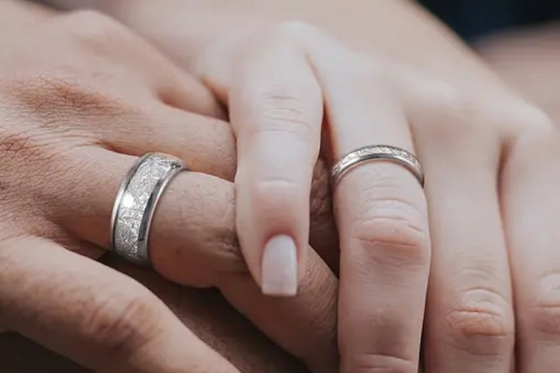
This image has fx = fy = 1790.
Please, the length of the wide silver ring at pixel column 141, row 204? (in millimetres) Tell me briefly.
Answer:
Around 22mm, longest side.
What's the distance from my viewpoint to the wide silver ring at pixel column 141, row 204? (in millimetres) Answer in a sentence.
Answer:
It's roughly 353mm from the lens.
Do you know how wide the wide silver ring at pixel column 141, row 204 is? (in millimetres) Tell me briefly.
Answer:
About 8mm, judging by the image.
